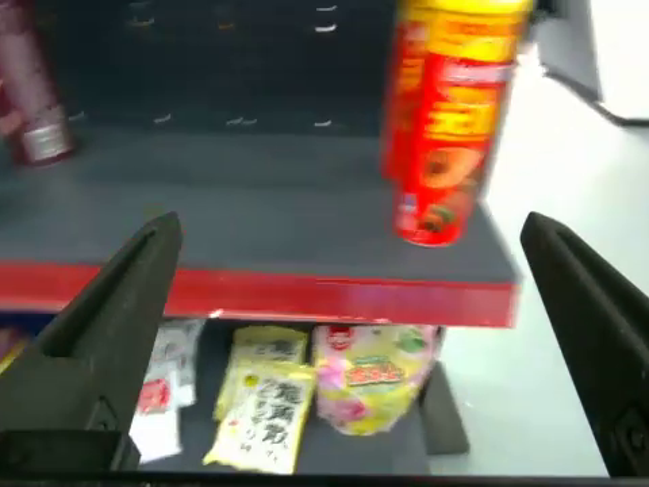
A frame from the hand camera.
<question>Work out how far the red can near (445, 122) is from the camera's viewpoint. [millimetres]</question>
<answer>roughly 358 millimetres</answer>
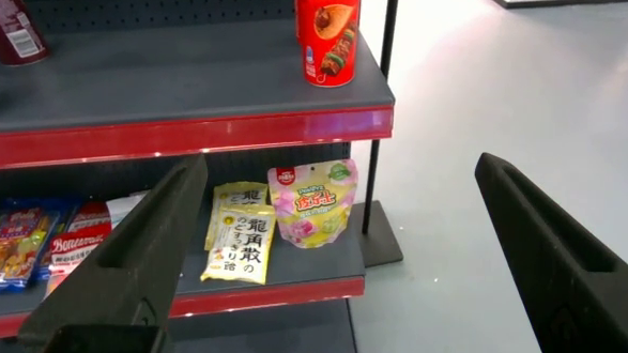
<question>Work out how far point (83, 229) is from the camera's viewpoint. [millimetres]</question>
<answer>roughly 773 millimetres</answer>
